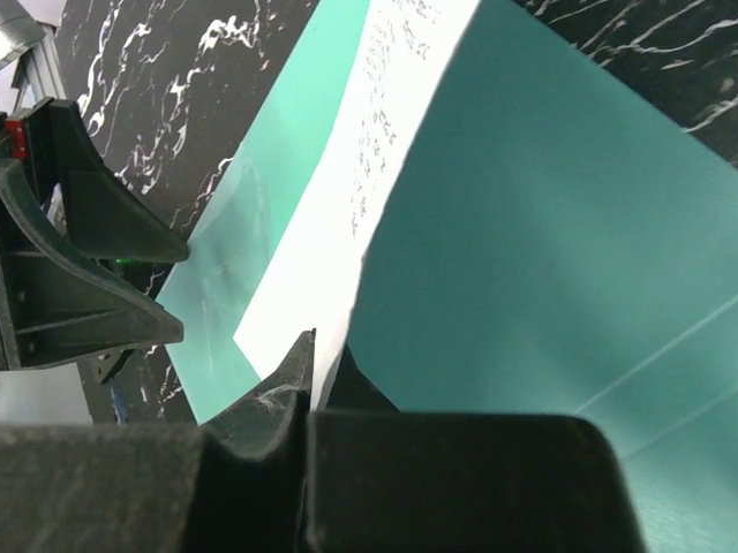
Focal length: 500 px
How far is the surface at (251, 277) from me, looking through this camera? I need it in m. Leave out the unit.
0.302

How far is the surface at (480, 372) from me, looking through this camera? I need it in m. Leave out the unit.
0.207

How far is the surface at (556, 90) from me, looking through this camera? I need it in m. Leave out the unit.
0.188

